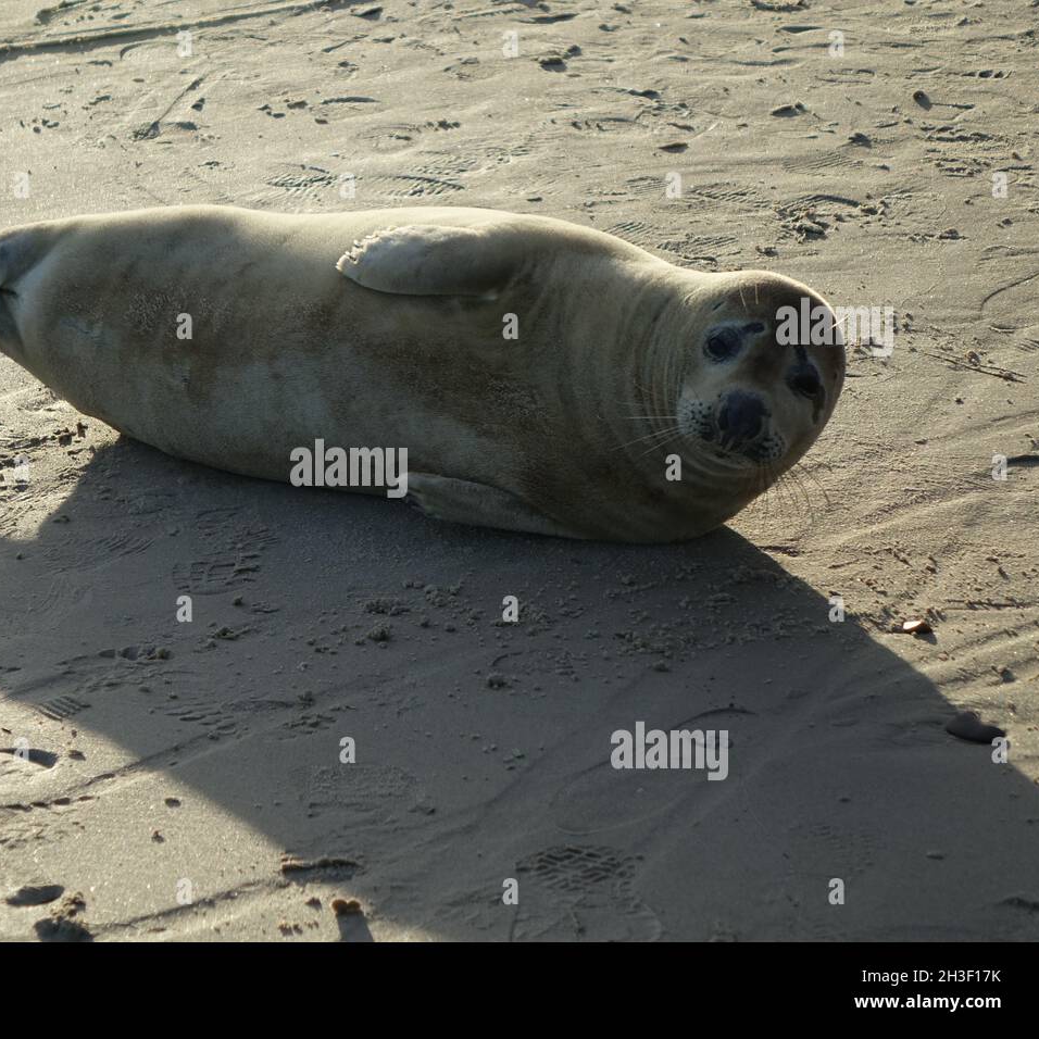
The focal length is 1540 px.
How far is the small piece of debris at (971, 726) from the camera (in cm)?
364.6
